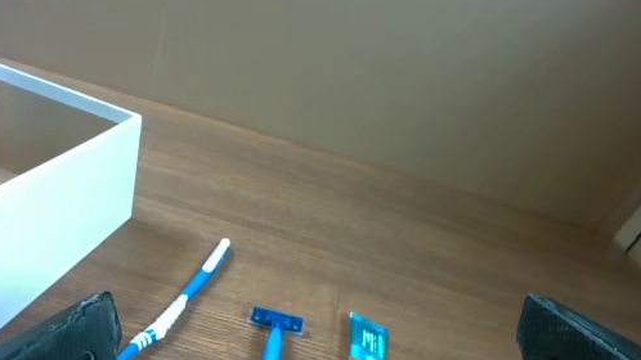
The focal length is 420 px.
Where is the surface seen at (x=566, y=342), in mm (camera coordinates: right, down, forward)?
(47, 31, 79)

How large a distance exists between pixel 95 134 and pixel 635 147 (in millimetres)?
711

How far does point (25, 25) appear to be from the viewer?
56.4cm

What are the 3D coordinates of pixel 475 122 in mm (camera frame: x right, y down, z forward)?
(228, -84, 603)

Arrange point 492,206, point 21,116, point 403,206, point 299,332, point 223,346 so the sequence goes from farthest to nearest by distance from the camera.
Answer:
point 492,206, point 403,206, point 21,116, point 299,332, point 223,346

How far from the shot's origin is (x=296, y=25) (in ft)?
1.794

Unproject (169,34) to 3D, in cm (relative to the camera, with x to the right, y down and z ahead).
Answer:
(-20.5, -19.8, 56.0)

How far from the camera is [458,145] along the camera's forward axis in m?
0.623

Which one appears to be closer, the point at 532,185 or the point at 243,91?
the point at 243,91

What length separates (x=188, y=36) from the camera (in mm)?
560

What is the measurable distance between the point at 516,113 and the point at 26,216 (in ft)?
1.920

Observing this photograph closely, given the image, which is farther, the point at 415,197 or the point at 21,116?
the point at 415,197

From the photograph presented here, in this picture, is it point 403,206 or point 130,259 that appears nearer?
point 130,259

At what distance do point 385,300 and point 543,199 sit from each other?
413 millimetres

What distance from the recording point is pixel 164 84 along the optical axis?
1.954 ft

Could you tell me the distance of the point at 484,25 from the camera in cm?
53.5

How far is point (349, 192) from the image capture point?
1.786ft

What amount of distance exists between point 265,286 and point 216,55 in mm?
351

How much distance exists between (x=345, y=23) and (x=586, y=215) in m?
0.498

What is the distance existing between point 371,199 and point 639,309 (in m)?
0.356

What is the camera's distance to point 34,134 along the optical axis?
36.3 centimetres

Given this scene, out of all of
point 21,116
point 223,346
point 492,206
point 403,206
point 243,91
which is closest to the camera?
point 223,346

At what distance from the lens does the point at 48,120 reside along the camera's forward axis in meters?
0.355
